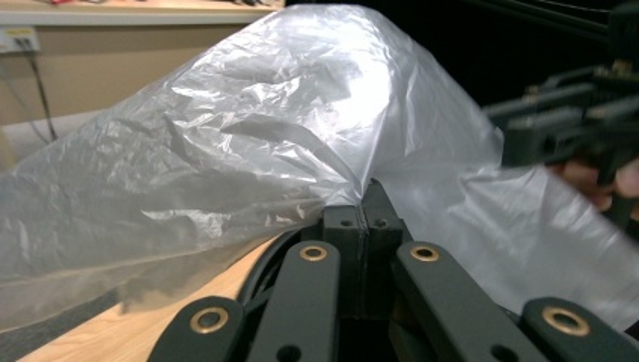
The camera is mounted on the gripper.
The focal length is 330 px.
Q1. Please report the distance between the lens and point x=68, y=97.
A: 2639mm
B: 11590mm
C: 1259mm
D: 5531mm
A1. C

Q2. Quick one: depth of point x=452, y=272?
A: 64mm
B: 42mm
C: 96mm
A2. A

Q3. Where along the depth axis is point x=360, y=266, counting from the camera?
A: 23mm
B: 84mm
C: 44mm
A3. B

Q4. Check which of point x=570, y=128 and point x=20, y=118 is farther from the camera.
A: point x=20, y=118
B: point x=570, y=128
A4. A

